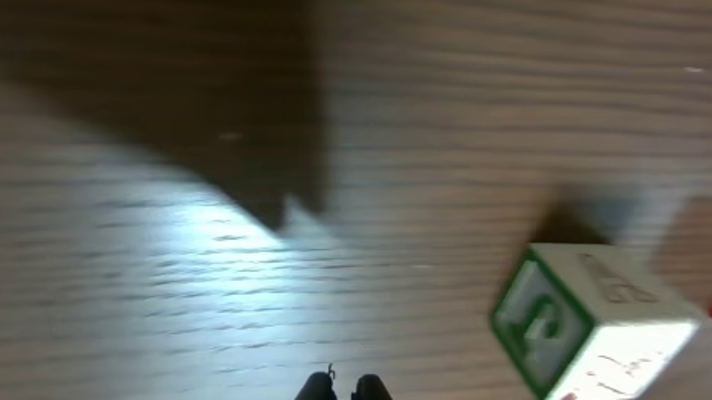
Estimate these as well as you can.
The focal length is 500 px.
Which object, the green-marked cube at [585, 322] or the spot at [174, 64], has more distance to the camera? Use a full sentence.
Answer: Of the pair the green-marked cube at [585, 322] and the spot at [174, 64], the one farther out is the green-marked cube at [585, 322].
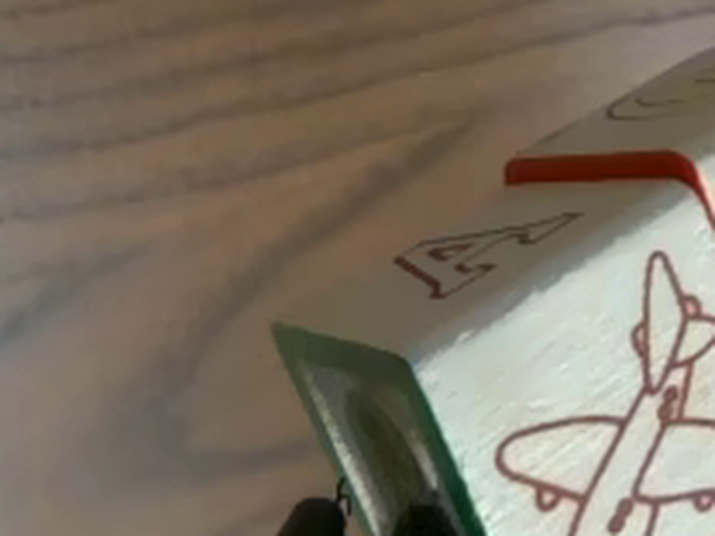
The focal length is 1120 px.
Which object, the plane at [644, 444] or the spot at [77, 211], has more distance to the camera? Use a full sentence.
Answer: Of the pair the plane at [644, 444] and the spot at [77, 211], the one farther out is the spot at [77, 211].
